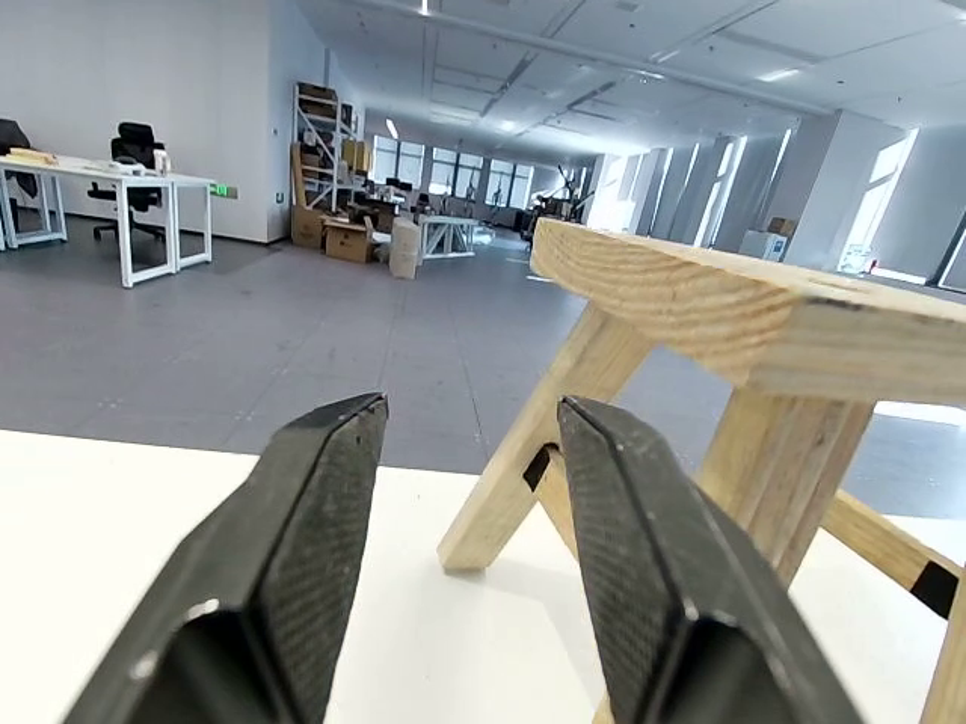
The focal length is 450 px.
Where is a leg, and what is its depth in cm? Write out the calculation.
Location: (779, 456)
Opposite edges: (714, 441), (834, 494)
Size in pixels = √((834 - 714)² + (494 - 441)²) = 131 px
True size ≈ 3.2 cm
Depth = focal length × true size / size in pixels = 450 × 3.2 / 131 = 11.0 cm
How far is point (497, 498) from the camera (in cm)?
28.2
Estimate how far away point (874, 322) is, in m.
0.089
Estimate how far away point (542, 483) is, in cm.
22.4
